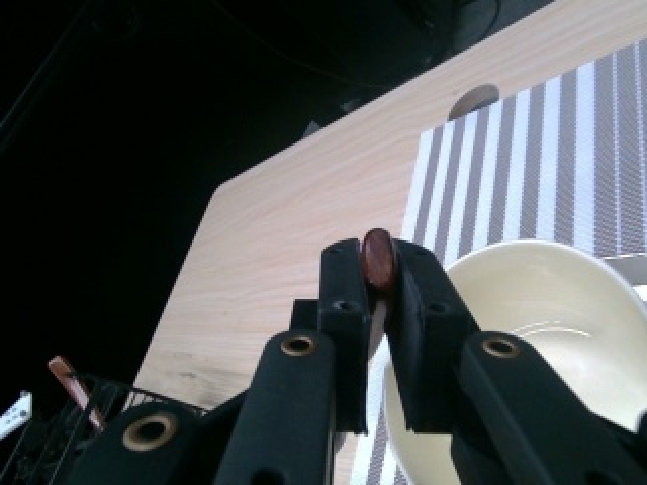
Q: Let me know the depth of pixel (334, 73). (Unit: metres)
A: 1.633 metres.
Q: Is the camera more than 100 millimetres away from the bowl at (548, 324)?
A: Yes.
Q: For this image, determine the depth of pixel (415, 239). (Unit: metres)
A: 0.357 metres.
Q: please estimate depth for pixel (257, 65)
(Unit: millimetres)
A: 1549 millimetres.
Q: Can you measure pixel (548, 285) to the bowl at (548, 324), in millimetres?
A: 30 millimetres.
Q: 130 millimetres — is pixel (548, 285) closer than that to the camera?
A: No.
